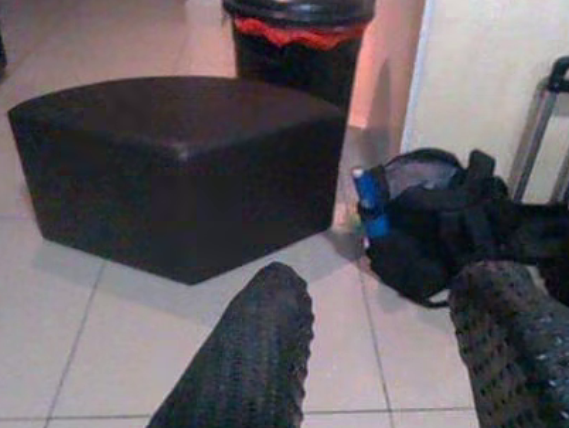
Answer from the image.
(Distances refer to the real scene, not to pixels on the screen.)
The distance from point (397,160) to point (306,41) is 332 millimetres.
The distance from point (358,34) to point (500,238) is 596 millimetres.
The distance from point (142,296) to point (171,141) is 324 millimetres.
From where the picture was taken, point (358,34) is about 1360 millimetres away.
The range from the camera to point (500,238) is 1070 millimetres.
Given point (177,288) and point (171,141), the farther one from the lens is point (177,288).
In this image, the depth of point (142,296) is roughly 1140 millimetres.
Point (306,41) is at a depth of 1292 millimetres.
